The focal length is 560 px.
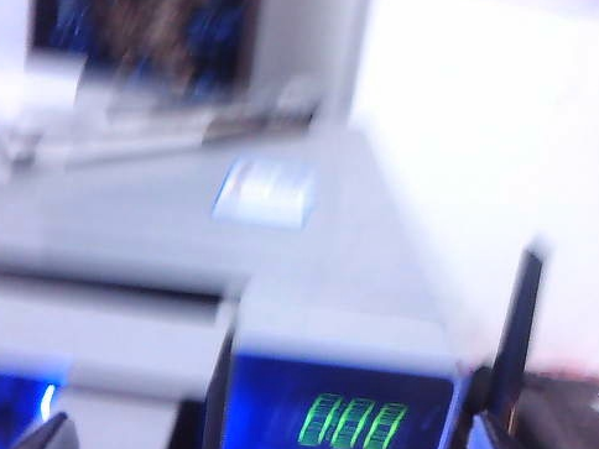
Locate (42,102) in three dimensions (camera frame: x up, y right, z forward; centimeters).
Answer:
(7.4, -15.5, 34.7)

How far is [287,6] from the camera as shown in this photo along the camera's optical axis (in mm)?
684

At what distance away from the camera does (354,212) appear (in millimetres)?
271

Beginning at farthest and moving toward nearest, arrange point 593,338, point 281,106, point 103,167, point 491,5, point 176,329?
point 593,338 > point 491,5 > point 281,106 > point 103,167 > point 176,329

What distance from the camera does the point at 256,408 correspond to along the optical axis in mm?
188

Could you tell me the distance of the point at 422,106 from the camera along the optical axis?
539mm

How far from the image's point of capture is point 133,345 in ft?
0.556

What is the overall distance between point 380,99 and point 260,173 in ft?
0.902

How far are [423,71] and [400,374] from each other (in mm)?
402

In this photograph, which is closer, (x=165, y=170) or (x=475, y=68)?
(x=165, y=170)

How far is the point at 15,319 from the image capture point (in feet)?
0.560

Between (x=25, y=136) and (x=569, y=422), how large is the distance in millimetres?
431

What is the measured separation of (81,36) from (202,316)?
490 millimetres

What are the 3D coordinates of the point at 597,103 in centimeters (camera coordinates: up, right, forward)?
(11.8, 28.9, 53.2)

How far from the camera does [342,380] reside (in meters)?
0.184

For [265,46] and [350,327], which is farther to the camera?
[265,46]

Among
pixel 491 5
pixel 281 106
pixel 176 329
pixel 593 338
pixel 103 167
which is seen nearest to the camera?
pixel 176 329

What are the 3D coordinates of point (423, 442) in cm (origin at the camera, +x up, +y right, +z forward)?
(-7.4, 4.2, 19.3)

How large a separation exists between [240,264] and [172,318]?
0.040 meters

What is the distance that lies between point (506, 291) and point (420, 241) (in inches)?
16.30

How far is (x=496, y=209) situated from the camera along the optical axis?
1.909 ft

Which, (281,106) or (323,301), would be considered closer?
(323,301)

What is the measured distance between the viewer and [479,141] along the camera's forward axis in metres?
0.551
